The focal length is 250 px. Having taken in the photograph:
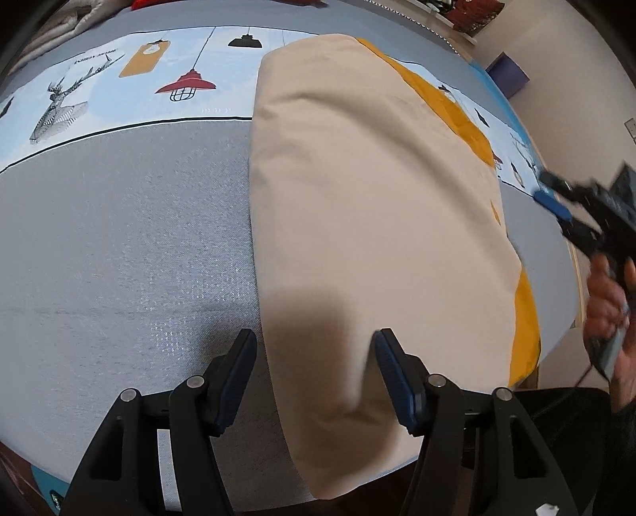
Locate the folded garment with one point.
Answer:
(369, 206)

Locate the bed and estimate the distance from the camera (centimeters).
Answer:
(119, 246), 15.2 centimeters

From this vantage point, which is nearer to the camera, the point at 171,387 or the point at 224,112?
the point at 171,387

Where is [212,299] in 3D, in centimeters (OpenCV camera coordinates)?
(-7.9, 2.3, 17.3)

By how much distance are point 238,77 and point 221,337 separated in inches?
11.74

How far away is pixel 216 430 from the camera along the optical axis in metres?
0.060

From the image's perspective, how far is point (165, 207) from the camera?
17.4cm

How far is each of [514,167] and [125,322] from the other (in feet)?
2.647

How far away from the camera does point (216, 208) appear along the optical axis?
0.613ft

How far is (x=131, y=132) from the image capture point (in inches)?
6.69

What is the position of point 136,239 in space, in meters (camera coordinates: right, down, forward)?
(-0.148, -0.025, 0.160)

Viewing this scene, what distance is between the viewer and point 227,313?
6.88 inches

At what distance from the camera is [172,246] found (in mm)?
171

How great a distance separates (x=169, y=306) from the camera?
16.1 centimetres

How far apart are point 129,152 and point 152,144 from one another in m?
0.026

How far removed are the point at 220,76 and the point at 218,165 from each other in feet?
0.502

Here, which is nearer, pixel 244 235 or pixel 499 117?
pixel 244 235

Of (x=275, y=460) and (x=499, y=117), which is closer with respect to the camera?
(x=275, y=460)

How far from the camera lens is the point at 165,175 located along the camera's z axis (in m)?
0.177

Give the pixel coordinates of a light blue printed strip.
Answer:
(119, 79)
